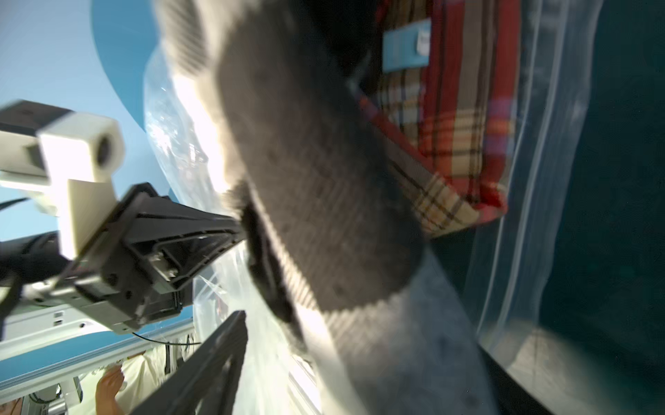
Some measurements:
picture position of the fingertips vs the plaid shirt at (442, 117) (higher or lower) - Lower.
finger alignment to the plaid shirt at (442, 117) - Right: 1.9 inches, up: 2.8 inches.
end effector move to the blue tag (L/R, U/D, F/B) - Right: 1.4 inches, up: 4.0 inches, forward: 3.1 inches.
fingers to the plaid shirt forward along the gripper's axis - 1.9 inches.
